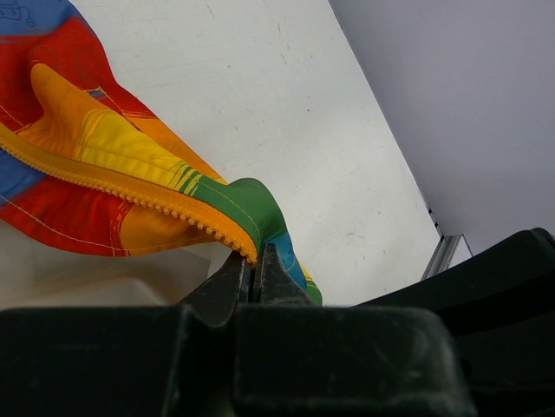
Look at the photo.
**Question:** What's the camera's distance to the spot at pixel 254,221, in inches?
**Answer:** 5.2

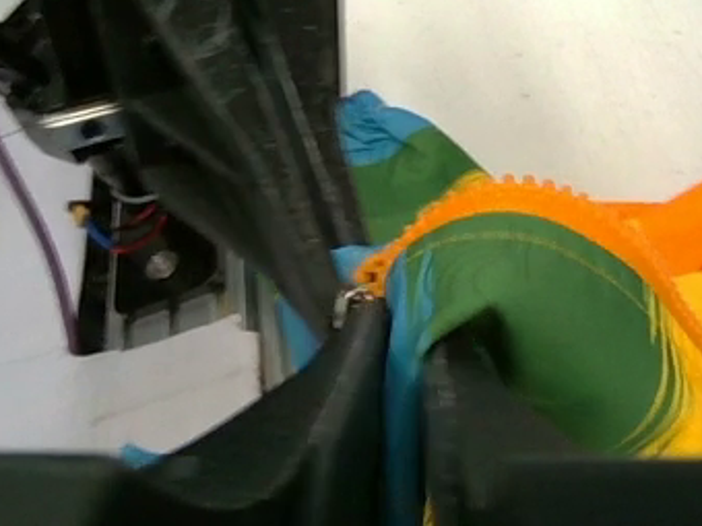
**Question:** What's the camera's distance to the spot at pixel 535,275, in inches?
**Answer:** 4.8

